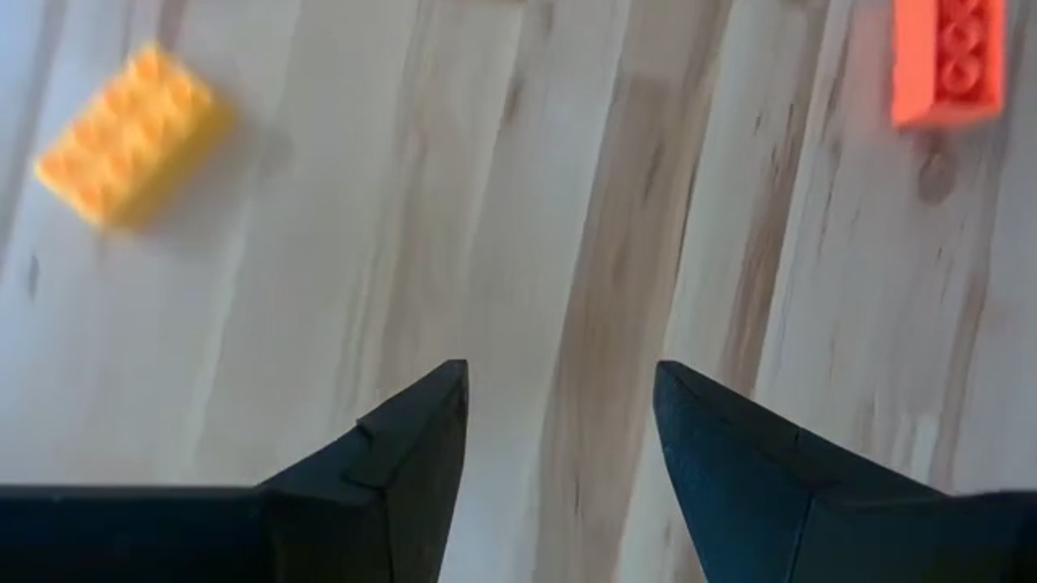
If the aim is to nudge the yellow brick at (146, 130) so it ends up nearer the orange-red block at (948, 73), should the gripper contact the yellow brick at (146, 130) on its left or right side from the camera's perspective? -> left
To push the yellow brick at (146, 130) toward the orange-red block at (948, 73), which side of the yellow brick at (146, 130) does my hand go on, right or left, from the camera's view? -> left
